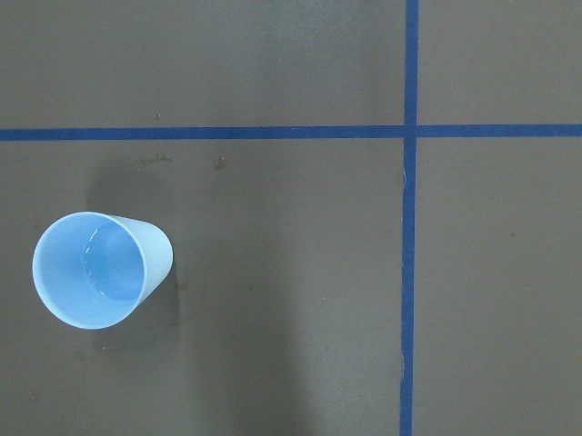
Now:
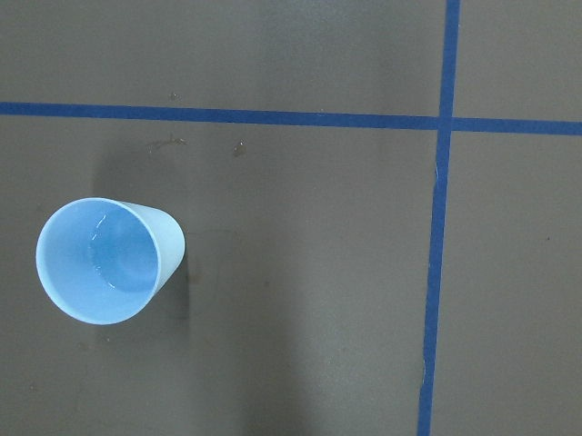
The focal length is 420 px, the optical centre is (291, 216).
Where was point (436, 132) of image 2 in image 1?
[402, 139]
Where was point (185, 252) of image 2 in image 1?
[173, 262]
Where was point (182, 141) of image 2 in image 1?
[167, 157]
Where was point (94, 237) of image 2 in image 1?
[87, 250]
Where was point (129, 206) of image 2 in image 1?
[118, 219]
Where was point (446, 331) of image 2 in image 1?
[423, 327]
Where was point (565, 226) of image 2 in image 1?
[528, 222]
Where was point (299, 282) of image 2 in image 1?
[282, 285]
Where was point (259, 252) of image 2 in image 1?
[243, 258]
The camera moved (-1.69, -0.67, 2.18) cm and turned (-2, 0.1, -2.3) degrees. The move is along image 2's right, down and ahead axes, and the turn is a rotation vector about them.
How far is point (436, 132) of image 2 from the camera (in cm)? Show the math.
Match in image 1: (402, 139)
Lens distortion: small
Without the rotation = (402, 139) rotated by (2, -0.1, 2.3) degrees = (405, 128)
Parallax in x = 405 - 436 = -31 px
Pixels from centre = 405 - 291 = 114 px
Depth = (focal length * move right - pixels from centre * move ahead) / parallax = (420 * (-1.69) - 114 * 2.18) / (-31) = (-709.8 - 248.52) / (-31) = -958.32 / (-31) = 30.9 cm
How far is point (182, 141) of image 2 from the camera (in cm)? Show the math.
Match in image 1: (167, 157)
Lens distortion: small
Without the rotation = (167, 157) rotated by (2, -0.1, 2.3) degrees = (168, 137)
Parallax in x = 168 - 182 = -14 px
Pixels from centre = 168 - 291 = -123 px
Depth = (focal length * move right - pixels from centre * move ahead) / parallax = (420 * (-1.69) - (-123) * 2.18) / (-14) = (-709.8 - (-268.14)) / (-14) = -441.66 / (-14) = 31.5 cm
